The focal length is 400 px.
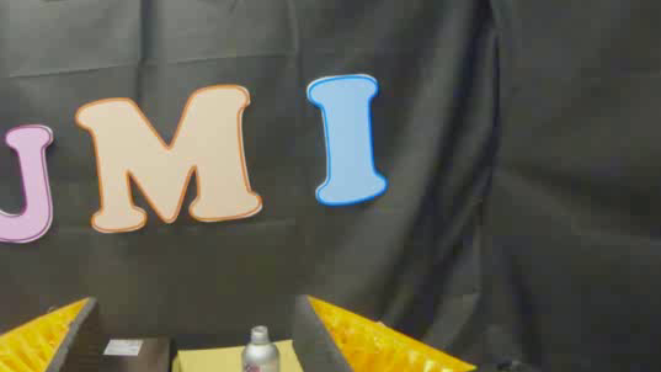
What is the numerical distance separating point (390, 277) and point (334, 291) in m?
0.135

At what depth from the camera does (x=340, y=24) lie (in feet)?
2.720

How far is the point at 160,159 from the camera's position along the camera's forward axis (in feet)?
2.440

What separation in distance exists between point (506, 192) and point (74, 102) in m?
1.020

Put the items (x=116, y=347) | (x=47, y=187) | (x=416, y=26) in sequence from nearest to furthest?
(x=116, y=347), (x=47, y=187), (x=416, y=26)

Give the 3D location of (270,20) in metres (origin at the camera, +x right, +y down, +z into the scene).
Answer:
(-0.112, -0.401, 0.784)

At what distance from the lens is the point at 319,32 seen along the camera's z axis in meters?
0.816

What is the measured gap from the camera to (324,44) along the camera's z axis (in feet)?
2.694

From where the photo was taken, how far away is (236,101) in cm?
77.5

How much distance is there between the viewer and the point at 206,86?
2.487 feet

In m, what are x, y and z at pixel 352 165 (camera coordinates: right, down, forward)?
(0.048, -0.048, 0.857)

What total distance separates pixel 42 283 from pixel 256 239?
0.499m

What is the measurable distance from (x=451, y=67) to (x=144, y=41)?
2.281 ft

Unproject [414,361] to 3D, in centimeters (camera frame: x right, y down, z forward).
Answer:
(2.9, 5.9, 10.8)

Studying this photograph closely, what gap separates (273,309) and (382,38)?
726mm

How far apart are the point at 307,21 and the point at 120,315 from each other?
0.849 meters

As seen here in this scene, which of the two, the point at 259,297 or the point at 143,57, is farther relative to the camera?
the point at 259,297

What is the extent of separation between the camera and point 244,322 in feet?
2.744

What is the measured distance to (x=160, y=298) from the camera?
779 mm

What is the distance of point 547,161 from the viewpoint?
84.9 centimetres

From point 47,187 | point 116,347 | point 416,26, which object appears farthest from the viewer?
point 416,26

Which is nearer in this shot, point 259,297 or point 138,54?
point 138,54
